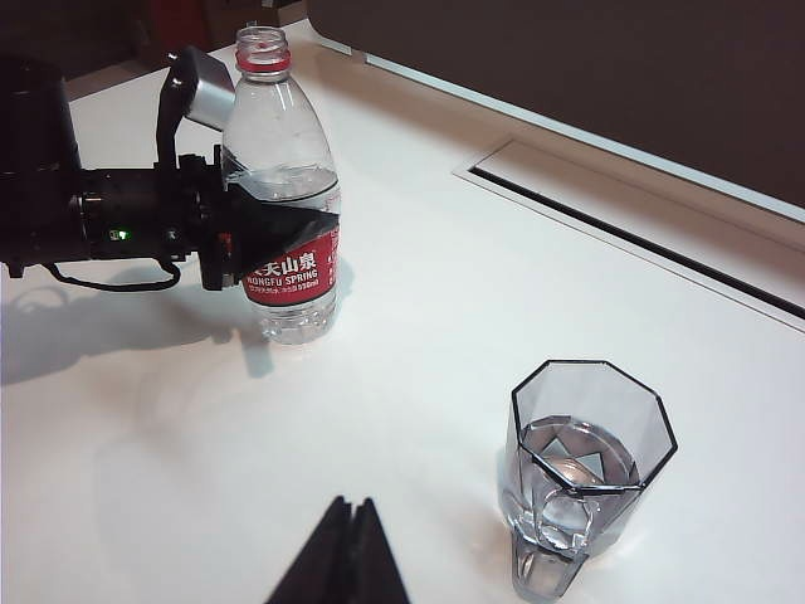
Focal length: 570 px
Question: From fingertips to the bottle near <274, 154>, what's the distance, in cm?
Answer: 29.3

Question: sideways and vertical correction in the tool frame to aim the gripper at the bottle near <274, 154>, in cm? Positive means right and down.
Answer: (-7.9, 2.5)

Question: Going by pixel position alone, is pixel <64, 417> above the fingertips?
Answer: yes

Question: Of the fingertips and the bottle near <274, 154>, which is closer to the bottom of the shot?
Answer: the fingertips

